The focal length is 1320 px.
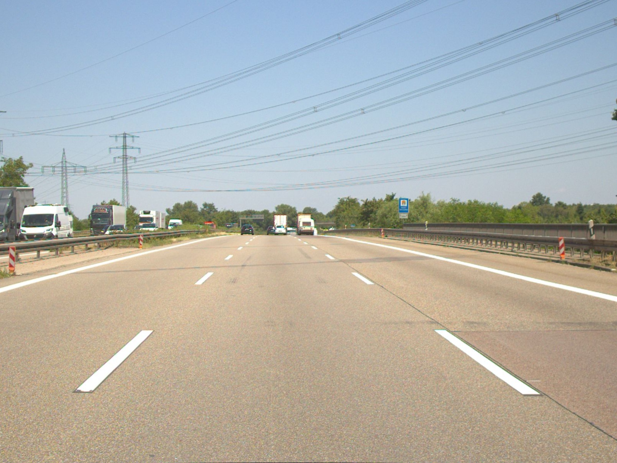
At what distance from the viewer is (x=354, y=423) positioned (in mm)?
9812

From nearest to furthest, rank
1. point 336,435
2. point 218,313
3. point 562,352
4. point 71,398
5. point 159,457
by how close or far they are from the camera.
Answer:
point 159,457
point 336,435
point 71,398
point 562,352
point 218,313

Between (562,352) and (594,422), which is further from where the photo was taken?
(562,352)

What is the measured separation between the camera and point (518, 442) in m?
9.19

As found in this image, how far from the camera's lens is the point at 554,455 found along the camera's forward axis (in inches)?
336

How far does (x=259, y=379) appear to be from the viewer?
12357 millimetres

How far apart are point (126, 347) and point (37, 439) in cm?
626

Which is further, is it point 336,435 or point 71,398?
point 71,398

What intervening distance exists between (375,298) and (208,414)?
1426cm

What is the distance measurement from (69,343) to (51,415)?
557 cm

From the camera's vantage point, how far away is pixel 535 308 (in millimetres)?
21674

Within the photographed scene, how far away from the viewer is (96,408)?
10553 mm

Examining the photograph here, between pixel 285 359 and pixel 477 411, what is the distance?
4.09m

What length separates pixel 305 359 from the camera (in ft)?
47.0

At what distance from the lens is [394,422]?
10061 millimetres

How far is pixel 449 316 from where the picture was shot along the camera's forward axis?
20.1 m

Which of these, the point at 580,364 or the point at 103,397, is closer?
the point at 103,397

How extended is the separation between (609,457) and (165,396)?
4129 millimetres

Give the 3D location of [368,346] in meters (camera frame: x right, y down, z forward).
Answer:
(0.71, 1.34, 15.57)

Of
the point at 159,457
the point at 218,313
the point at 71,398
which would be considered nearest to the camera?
the point at 159,457

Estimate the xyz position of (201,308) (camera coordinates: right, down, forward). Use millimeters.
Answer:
(-1757, 1261, 21626)

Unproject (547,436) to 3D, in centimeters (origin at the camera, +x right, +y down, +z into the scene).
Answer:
(167, 143, 929)

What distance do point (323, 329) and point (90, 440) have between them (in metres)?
9.04
